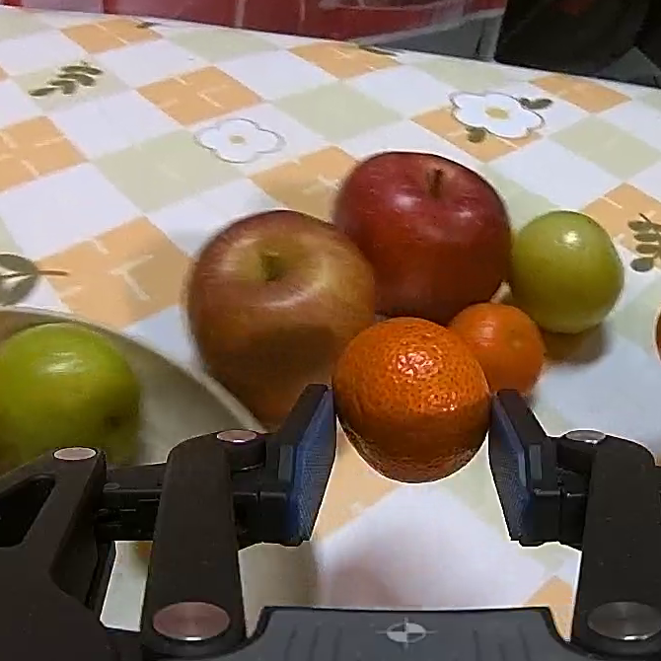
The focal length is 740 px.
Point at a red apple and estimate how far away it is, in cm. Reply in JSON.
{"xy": [423, 235], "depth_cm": 25.1}
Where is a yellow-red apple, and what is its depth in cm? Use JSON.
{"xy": [280, 314], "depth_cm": 21.0}
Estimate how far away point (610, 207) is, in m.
0.38
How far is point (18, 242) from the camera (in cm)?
28.4
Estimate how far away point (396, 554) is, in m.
0.21
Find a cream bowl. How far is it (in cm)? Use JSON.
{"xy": [196, 393], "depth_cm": 21.1}
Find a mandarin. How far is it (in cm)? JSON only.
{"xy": [410, 398], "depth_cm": 14.6}
